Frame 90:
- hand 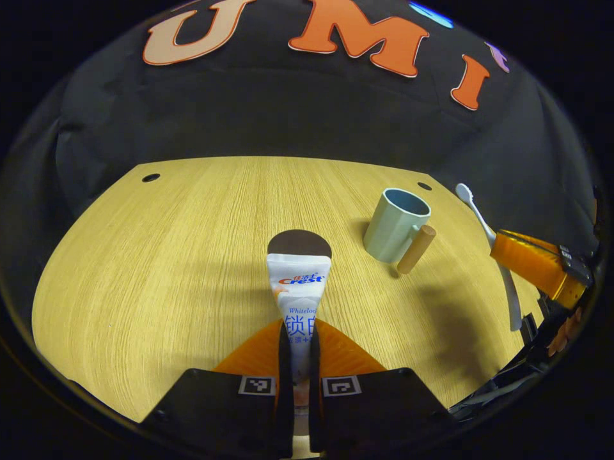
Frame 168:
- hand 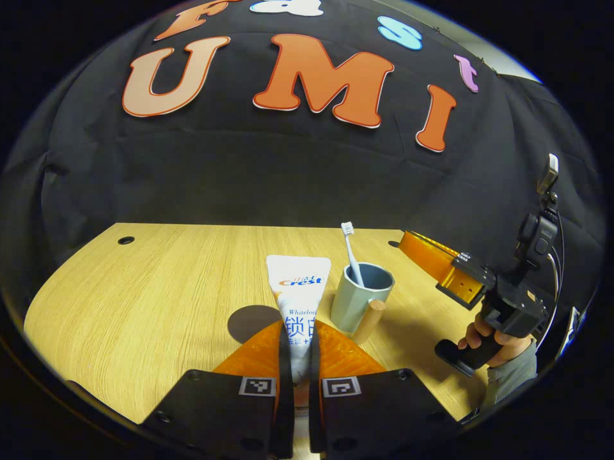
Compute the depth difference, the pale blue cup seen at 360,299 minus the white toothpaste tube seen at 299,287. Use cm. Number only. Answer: 12.7
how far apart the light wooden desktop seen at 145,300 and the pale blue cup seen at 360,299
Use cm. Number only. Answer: 38.8
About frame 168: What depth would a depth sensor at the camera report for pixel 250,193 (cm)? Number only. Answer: 58.9
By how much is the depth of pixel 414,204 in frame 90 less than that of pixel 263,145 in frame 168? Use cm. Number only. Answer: 22.6
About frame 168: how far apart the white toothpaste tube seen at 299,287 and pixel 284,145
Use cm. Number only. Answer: 51.1
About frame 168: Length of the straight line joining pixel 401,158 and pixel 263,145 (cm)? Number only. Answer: 46.5
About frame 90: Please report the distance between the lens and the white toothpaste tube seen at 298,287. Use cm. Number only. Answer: 13.5
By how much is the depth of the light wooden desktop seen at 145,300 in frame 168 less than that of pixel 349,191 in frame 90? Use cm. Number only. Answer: 19.5
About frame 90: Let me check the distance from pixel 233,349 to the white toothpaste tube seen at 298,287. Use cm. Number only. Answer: 12.8
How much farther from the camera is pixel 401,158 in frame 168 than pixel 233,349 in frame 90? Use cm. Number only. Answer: 45.1
